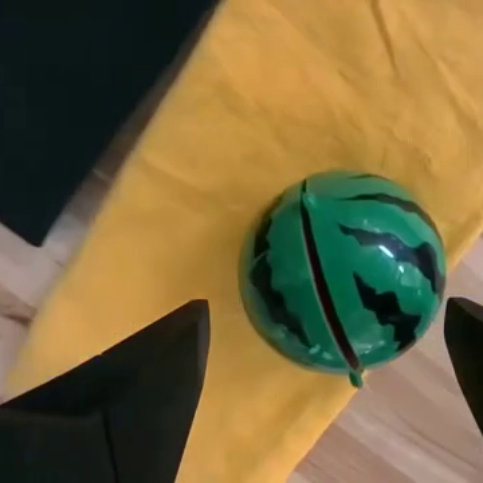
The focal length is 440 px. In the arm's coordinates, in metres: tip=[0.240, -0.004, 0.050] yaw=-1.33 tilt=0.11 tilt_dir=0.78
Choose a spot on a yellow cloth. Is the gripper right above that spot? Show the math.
Yellow cloth: at (421, 91)
Where the gripper would land: (333, 311)
Offset right in the picture ≈ 0.030 m
Offset up in the picture ≈ 0.058 m
Picture right, in the arm's axes = (cos(yaw), sin(yaw)) = (cos(-1.33), sin(-1.33)) = (0.238, -0.971)
Picture up, in the arm's axes = (-sin(yaw), cos(yaw)) = (0.971, 0.238)
Move = offset right * picture right + offset up * picture up = 0.030 * (0.238, -0.971) + 0.058 * (0.971, 0.238) = (0.063, -0.015) m
Goal = tip + move = (0.240, -0.004) + (0.063, -0.015) = (0.303, -0.019) m
Length of the move = sqrt(0.063^2 + (-0.015)^2) = 0.065 m
Lined up (within 0.02 m)? 0.065 >= 0.02, so no
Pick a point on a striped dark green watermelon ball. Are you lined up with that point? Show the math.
Striped dark green watermelon ball: at (344, 270)
Where the gripper would land: (333, 311)
Offset right in the picture ≈ 0.002 m
Offset up in the picture ≈ 0.011 m
Picture right, in the arm's axes = (cos(yaw), sin(yaw)) = (cos(-1.33), sin(-1.33)) = (0.238, -0.971)
Picture up, in the arm's axes = (-sin(yaw), cos(yaw)) = (0.971, 0.238)
Move = offset right * picture right + offset up * picture up = 0.002 * (0.238, -0.971) + 0.011 * (0.971, 0.238) = (0.011, 0.001) m
Goal = tip + move = (0.240, -0.004) + (0.011, 0.001) = (0.251, -0.003) m
Length of the move = sqrt(0.011^2 + 0.001^2) = 0.011 m
Lined up (within 0.02 m)? 0.011 < 0.02, so yes
